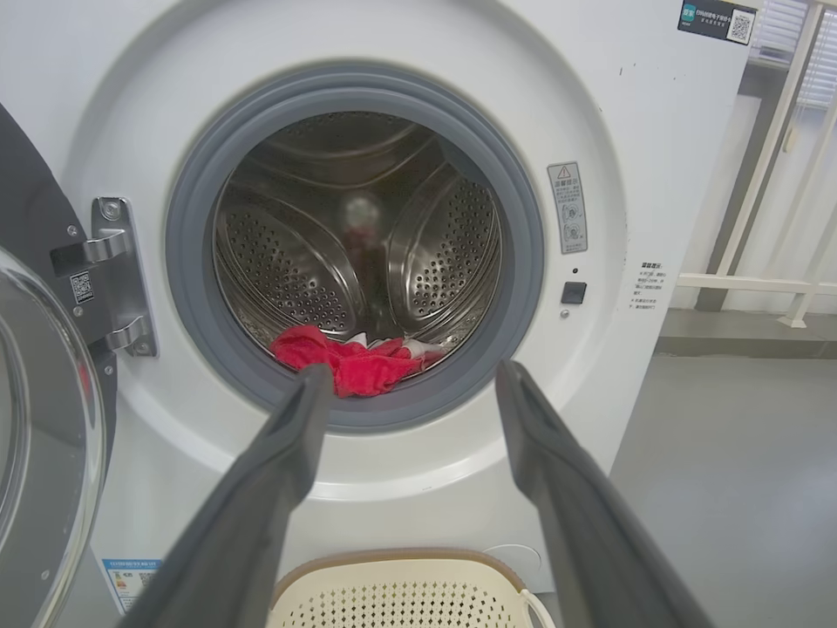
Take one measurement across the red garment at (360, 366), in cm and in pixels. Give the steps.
True span ≈ 16.2 cm
Endpoints: (273, 353), (411, 374)
Apparent span = √((411 − 273)² + (374 − 353)²) = 140 px
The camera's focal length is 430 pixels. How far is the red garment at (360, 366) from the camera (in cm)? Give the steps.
Depth = focal length × true span / apparent span = 430 × 16.2 / 140 = 49.8 cm
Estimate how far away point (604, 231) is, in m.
0.388
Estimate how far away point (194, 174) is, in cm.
32.7
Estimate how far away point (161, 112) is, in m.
0.308
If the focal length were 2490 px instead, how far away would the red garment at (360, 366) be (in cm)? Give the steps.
Depth = focal length × true span / apparent span = 2490 × 16.2 / 140 = 288.1 cm
